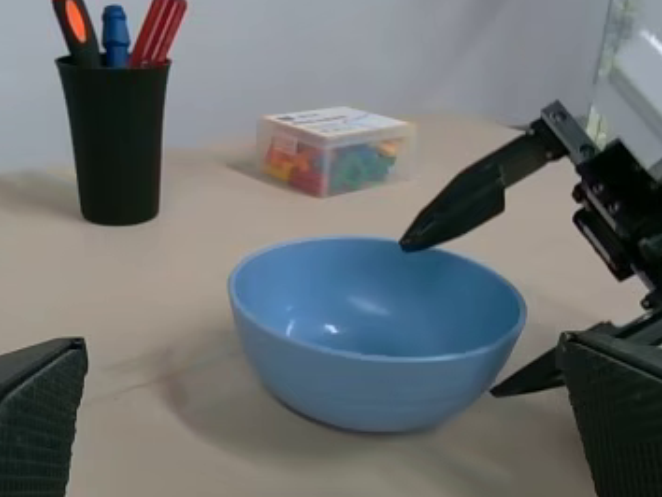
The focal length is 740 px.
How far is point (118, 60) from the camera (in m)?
0.557
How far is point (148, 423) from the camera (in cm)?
34.1
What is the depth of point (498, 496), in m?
0.297
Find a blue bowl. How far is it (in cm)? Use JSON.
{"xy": [374, 337], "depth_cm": 39.2}
